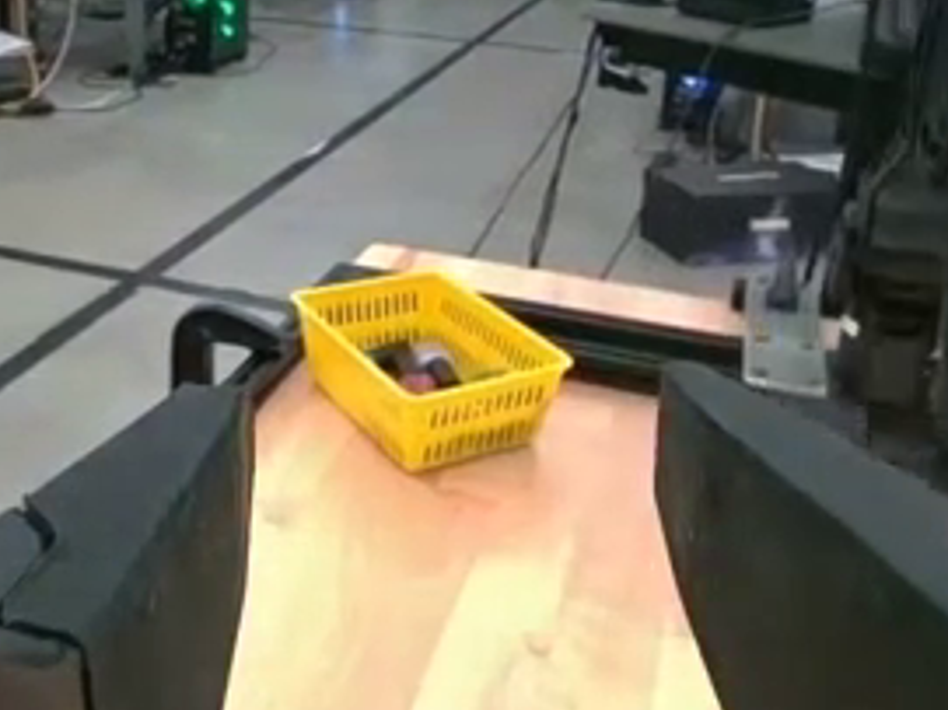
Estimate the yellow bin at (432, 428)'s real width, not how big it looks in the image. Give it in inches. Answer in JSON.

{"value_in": 6.6}

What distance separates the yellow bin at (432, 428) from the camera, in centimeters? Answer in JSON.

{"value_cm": 62.0}

